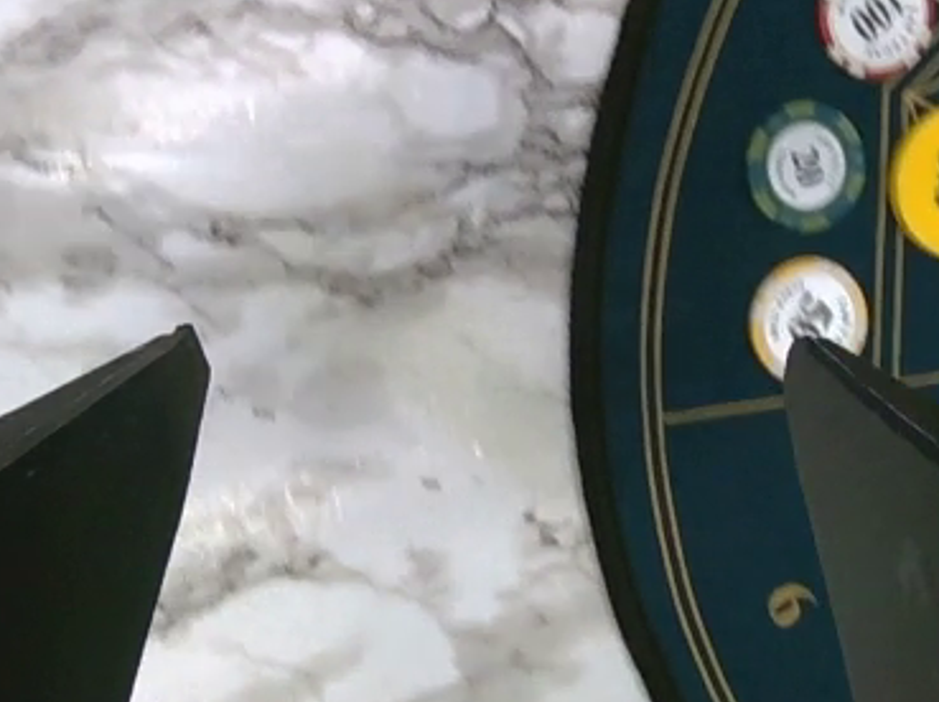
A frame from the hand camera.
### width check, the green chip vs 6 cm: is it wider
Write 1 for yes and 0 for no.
0

